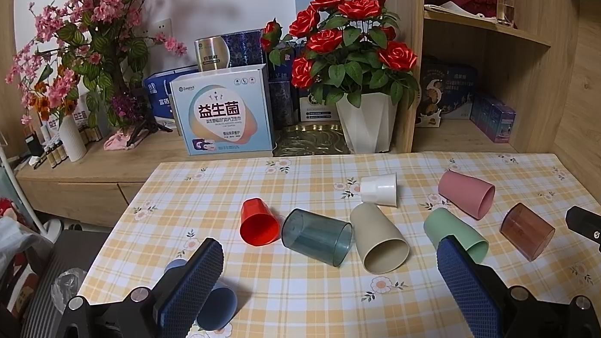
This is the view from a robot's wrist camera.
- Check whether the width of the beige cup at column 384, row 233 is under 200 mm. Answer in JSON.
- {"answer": true}
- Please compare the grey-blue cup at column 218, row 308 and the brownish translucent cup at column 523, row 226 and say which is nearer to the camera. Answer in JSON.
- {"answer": "grey-blue cup"}
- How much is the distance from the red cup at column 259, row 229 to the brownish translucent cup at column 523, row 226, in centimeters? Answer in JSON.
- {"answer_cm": 46.0}
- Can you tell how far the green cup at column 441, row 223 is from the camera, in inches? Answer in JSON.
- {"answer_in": 15.1}
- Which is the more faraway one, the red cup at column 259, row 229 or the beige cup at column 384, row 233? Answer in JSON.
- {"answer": "red cup"}
